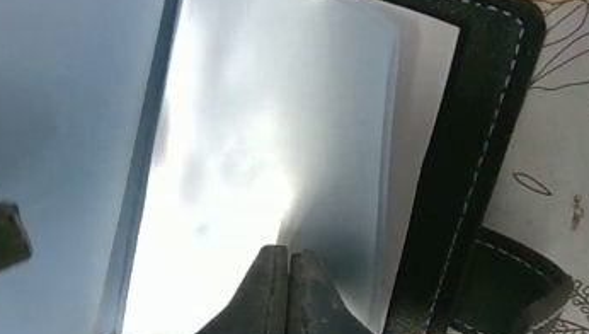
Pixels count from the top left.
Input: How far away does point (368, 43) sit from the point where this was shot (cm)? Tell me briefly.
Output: Point (368, 43) is at a depth of 14.0 centimetres.
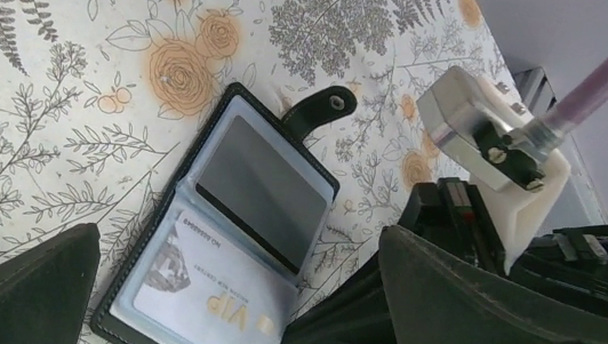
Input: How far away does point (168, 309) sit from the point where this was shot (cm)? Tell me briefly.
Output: Point (168, 309) is at a depth of 22.7 centimetres.
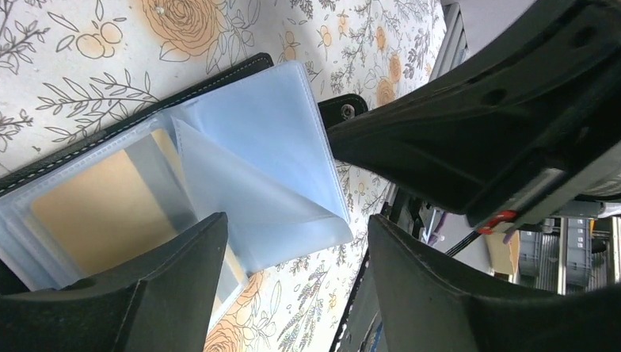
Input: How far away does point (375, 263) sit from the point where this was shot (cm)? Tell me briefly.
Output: Point (375, 263) is at a depth of 13.2 centimetres.
